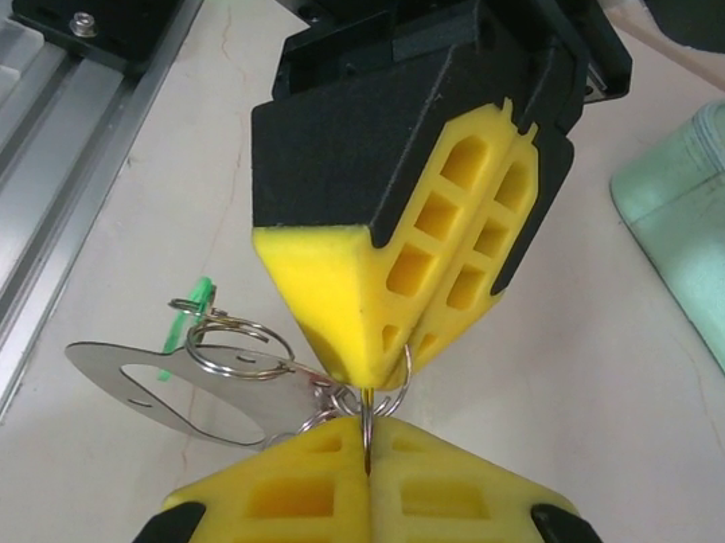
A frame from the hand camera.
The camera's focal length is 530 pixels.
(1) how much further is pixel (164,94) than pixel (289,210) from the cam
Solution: 19 centimetres.
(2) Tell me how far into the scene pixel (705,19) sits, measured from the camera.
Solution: 9 centimetres.
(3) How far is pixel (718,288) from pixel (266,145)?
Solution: 39 centimetres.
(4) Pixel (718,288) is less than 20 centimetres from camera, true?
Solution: No.
